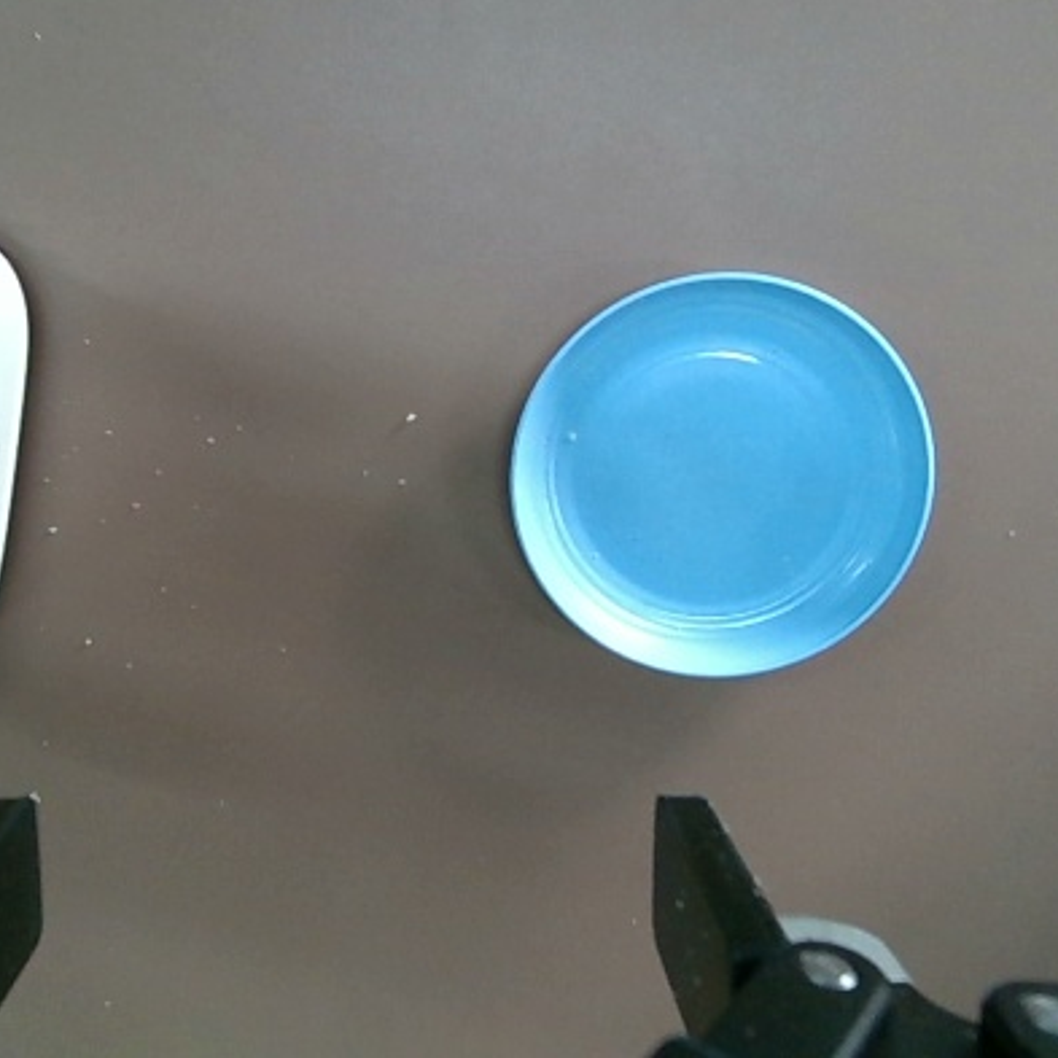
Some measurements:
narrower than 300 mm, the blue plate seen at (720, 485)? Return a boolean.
true
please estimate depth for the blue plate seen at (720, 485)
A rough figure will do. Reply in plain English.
515 mm from the camera.
